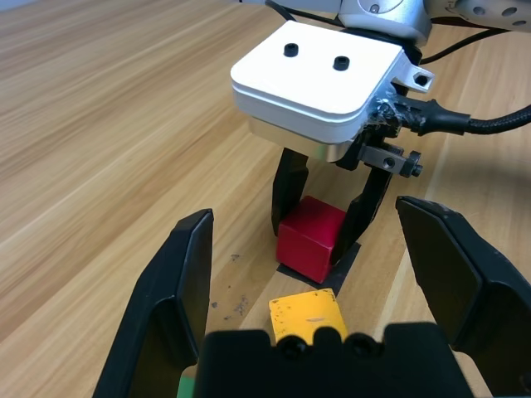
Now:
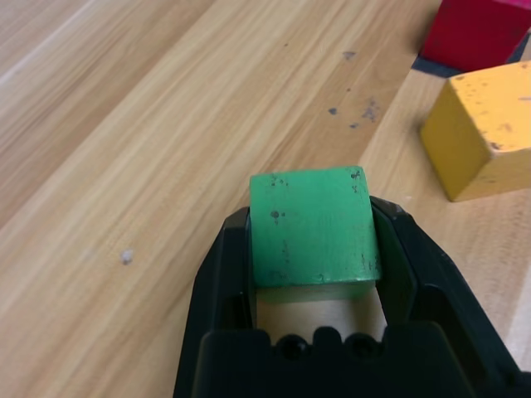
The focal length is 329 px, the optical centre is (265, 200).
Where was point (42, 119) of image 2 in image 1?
out of view
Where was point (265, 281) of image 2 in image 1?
out of view
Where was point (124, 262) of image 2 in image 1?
out of view
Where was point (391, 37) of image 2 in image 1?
[267, 244]
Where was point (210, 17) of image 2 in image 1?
[144, 220]
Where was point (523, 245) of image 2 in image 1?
out of view
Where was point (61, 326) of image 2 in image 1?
out of view
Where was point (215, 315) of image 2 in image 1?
on the gripper
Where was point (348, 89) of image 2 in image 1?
[229, 286]
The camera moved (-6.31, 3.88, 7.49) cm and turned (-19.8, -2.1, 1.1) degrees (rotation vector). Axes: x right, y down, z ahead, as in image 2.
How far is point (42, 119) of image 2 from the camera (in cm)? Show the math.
Match in image 1: out of view, so can't triangulate
Estimated depth: about 19.3 cm
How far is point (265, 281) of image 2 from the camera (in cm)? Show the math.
Match in image 1: out of view, so can't triangulate
Estimated depth: about 10.1 cm
